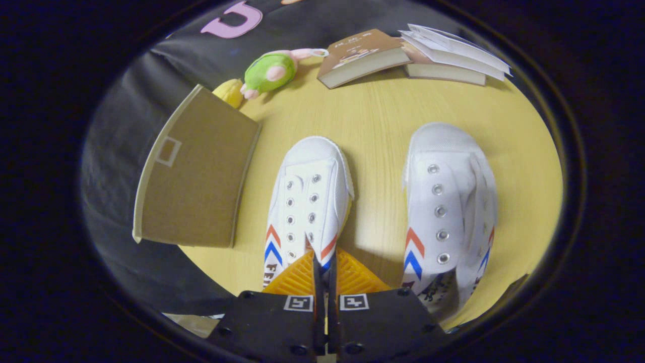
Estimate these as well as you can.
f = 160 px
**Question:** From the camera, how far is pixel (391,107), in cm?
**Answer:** About 19.0 centimeters

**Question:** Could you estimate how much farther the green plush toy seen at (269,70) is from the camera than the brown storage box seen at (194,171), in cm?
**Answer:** About 6.1 centimeters

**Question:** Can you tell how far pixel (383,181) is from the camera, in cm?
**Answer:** About 17.1 centimeters

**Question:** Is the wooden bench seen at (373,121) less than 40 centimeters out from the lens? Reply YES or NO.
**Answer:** YES

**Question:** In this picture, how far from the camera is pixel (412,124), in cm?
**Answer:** About 17.2 centimeters

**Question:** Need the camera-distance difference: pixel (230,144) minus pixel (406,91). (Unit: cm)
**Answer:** About 4.6 centimeters

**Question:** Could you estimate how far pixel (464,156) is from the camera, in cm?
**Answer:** About 9.6 centimeters

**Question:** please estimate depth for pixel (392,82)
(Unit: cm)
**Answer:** About 20.0 centimeters

